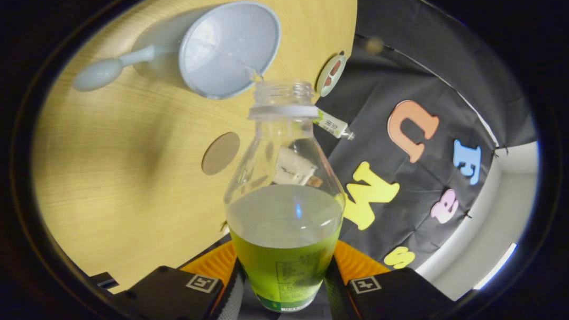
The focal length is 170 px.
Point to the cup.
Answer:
(230, 49)

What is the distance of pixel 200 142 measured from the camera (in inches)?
12.38

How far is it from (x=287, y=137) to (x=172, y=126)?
0.231m

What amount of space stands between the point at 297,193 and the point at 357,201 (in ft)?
2.671

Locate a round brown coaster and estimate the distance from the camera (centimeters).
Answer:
[220,153], 41.4 centimeters

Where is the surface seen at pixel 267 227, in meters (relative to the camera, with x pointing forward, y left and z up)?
(0.071, 0.008, -0.035)

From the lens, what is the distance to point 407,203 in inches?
27.90

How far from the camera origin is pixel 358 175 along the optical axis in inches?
30.01

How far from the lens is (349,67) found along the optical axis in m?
0.703

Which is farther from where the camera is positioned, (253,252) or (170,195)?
(170,195)

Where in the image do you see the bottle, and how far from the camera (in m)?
[283,198], 0.074 m

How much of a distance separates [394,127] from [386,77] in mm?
315

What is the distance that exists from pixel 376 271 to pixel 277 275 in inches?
2.38

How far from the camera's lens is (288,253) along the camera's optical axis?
7.0cm

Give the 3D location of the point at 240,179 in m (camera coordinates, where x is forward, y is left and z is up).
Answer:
(0.083, 0.022, -0.011)

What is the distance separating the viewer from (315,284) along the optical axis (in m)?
0.090

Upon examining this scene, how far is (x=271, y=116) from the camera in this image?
80 mm

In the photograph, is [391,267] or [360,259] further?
[391,267]

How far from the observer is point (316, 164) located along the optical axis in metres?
0.082

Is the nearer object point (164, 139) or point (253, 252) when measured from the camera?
point (253, 252)
